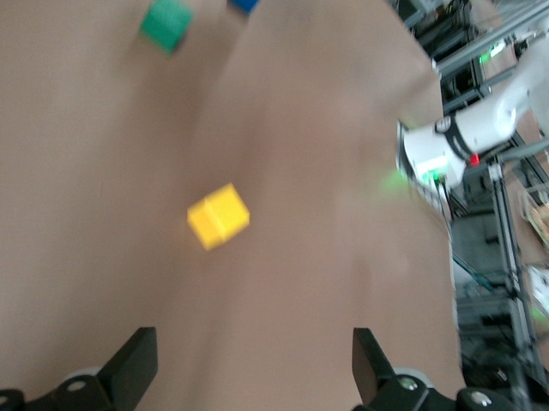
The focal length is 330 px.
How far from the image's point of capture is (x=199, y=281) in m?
0.411

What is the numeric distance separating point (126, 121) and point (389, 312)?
0.556 metres

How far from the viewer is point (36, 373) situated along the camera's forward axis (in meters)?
0.288

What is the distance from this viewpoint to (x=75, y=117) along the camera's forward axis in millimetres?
376

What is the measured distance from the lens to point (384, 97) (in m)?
0.944

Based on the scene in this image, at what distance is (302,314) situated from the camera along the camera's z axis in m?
0.499

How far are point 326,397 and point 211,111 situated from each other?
45.8 centimetres

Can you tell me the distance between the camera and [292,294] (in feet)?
1.635

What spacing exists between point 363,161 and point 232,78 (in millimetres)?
350

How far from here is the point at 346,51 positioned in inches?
34.49

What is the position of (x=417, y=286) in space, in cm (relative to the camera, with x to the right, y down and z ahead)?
(31.2, 17.2, 73.6)

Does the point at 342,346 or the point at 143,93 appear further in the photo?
the point at 342,346

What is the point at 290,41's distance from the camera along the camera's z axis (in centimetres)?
71.6

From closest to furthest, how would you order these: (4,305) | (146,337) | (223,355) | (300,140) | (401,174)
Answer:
(146,337) < (4,305) < (223,355) < (300,140) < (401,174)

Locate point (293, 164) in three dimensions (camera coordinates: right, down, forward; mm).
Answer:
(30, -79, 594)

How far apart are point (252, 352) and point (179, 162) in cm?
26.8

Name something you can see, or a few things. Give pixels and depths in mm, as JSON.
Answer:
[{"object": "yellow cube", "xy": [219, 217], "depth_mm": 399}]

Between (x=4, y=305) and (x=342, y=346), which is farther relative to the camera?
(x=342, y=346)
